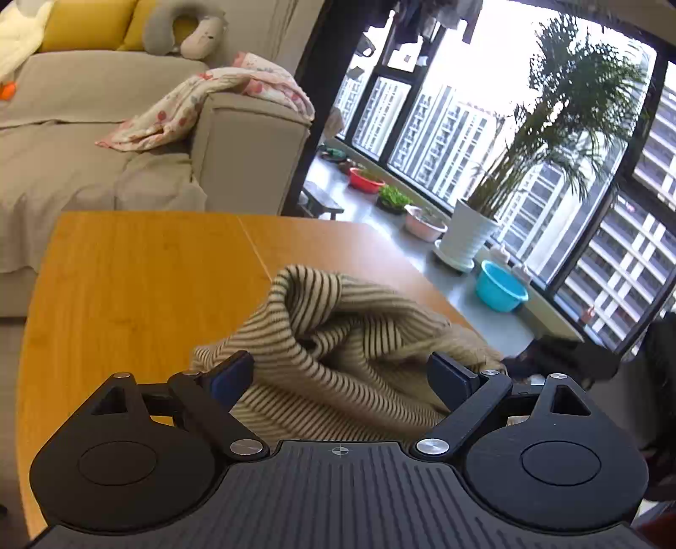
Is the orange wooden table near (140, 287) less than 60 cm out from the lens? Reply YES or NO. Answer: YES
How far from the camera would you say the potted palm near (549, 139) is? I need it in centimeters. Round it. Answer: 143 cm
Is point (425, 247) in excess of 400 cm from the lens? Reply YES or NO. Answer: NO
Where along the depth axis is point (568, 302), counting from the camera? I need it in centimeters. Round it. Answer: 170 cm
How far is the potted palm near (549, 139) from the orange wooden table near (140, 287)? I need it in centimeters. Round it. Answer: 204 cm
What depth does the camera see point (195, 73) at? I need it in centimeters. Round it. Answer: 91 cm
